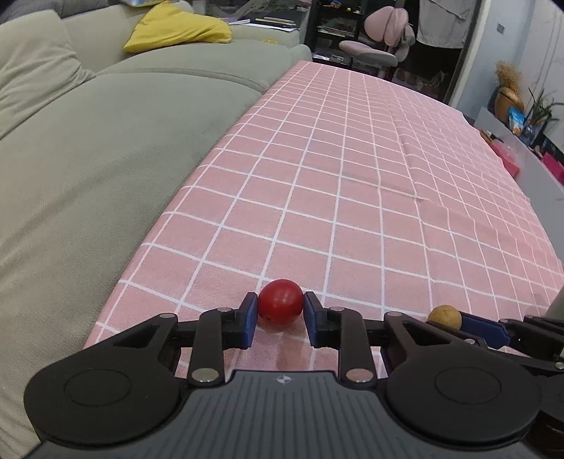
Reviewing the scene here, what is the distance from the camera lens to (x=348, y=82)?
24.27 inches

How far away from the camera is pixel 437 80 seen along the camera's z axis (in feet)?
8.410

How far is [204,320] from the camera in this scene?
0.093m

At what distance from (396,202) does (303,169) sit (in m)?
0.110

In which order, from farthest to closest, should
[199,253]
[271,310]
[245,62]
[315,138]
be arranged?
1. [245,62]
2. [315,138]
3. [199,253]
4. [271,310]

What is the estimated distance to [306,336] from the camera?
0.536 ft

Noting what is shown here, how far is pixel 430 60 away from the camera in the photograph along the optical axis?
8.110 feet

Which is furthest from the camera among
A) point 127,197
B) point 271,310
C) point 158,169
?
point 158,169

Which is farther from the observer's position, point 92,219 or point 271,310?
point 92,219

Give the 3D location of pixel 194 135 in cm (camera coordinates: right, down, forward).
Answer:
(-12.3, -14.1, 32.8)

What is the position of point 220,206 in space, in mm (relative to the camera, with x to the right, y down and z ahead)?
(-58, -28, 232)

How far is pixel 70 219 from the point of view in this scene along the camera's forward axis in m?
0.193

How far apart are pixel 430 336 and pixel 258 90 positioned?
23.64 inches

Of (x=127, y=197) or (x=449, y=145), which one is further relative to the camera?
(x=449, y=145)

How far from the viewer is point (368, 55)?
1556 mm

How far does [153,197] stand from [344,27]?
2.661 m

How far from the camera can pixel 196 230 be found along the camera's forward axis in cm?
21.0

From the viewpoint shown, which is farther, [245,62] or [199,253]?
[245,62]

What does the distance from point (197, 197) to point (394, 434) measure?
0.773 feet

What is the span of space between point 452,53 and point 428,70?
1.728ft

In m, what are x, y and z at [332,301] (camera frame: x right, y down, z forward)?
(0.035, 0.046, 0.183)

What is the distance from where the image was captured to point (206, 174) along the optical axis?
0.854 ft

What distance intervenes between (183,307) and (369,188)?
0.225 meters
